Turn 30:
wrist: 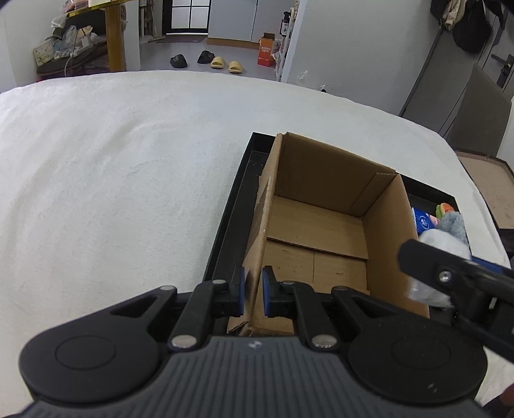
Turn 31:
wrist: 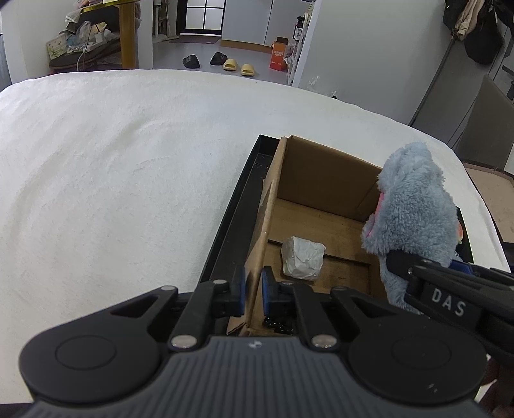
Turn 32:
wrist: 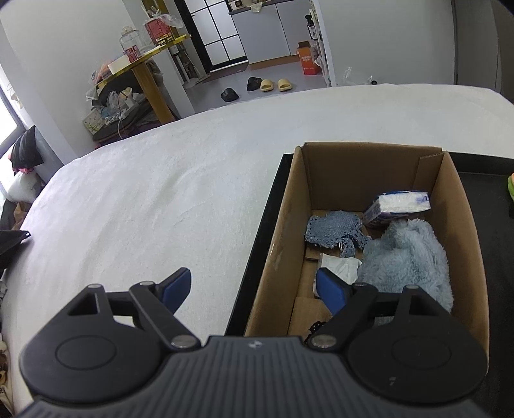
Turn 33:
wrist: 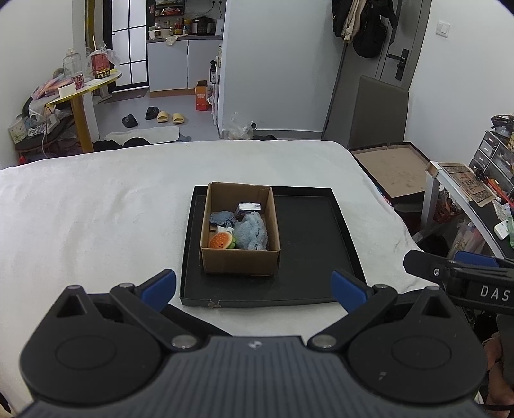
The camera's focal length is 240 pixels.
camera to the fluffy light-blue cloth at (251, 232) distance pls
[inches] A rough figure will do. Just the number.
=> 19
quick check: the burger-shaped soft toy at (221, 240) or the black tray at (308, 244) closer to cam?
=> burger-shaped soft toy
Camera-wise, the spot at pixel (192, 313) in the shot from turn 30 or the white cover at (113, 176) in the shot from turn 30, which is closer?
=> spot at pixel (192, 313) in the shot from turn 30
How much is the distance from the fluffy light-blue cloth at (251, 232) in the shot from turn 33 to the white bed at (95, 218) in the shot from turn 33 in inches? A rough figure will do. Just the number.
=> 18
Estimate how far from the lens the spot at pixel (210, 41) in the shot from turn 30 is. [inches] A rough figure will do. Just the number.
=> 81
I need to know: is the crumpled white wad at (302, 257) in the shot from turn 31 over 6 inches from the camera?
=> yes
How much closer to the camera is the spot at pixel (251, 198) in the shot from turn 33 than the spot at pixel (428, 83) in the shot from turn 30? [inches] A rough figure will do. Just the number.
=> 20
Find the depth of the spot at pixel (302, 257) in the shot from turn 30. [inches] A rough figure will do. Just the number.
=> 10
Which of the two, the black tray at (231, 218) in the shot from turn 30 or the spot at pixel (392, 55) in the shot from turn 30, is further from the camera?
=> spot at pixel (392, 55) in the shot from turn 30
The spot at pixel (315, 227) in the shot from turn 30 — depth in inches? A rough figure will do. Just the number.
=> 11
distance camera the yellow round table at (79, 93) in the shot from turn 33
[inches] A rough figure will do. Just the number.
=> 29
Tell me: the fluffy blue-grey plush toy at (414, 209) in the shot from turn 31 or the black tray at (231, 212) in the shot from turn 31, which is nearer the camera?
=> fluffy blue-grey plush toy
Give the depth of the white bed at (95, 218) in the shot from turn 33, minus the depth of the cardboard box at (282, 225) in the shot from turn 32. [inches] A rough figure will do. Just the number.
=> 16
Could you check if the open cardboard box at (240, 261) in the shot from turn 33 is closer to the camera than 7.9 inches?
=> no
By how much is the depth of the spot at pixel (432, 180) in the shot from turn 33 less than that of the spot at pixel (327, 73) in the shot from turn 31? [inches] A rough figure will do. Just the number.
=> 28
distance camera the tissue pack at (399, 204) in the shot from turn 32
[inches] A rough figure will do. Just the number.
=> 7
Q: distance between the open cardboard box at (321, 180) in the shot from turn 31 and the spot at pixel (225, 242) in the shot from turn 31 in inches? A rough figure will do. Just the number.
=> 5
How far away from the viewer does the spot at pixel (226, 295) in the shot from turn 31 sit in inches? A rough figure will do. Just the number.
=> 4
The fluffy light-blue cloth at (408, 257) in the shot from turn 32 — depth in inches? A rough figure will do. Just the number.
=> 5
